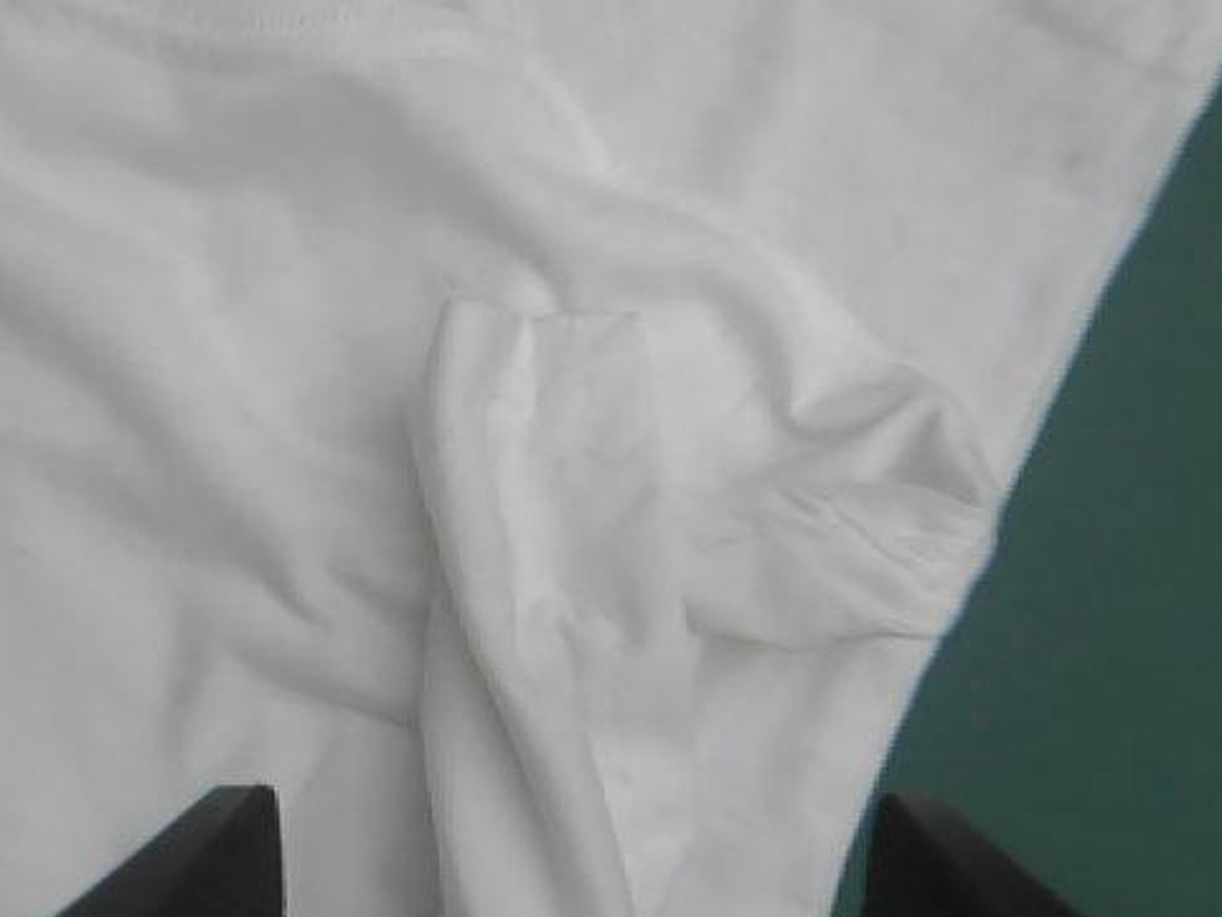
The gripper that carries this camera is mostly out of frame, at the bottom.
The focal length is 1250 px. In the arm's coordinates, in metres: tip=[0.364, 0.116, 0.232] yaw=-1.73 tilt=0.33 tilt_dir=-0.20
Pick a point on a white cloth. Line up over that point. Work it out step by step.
White cloth: at (369, 407)
Where the gripper would land: (556, 672)
Error right in the image ≈ -0.042 m
Error up in the image ≈ 0.058 m
Image right, in the arm's axes = (cos(yaw), sin(yaw)) = (cos(-1.73), sin(-1.73)) = (-0.159, -0.987)
Image up, in the arm's axes = (-sin(yaw), cos(yaw)) = (0.987, -0.159)
Move = error right × image right + error up × image up = -0.042 × (-0.159, -0.987) + 0.058 × (0.987, -0.159) = (0.064, 0.032) m
New position = tip + move = (0.364, 0.116) + (0.064, 0.032) = (0.428, 0.148) m
Length of the move = √(0.064² + 0.032²) = 0.072 m
Already lined up (within 0.02 m)? 0.072 ≥ 0.02, so no
